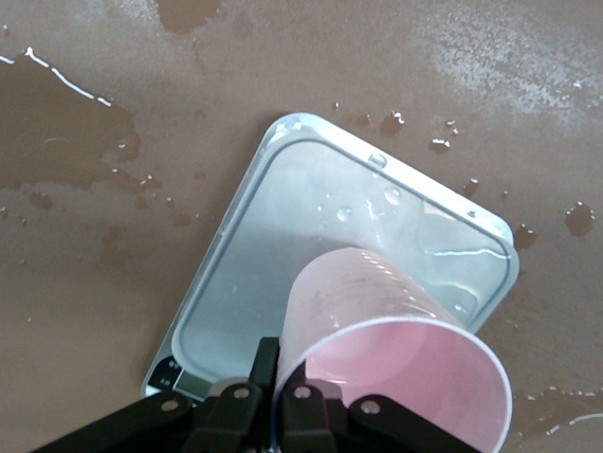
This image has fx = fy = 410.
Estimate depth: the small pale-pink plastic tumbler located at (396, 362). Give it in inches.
It's about 7.6 inches away.
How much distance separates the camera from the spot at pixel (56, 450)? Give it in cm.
The spot at pixel (56, 450) sits about 9.6 centimeters away.
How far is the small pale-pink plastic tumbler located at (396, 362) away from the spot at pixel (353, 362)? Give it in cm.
About 2.1 centimeters.
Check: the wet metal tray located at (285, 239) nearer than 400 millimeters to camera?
yes
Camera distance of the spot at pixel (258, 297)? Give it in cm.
Somewhere near 21.2 centimeters.
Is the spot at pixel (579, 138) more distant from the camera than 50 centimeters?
no
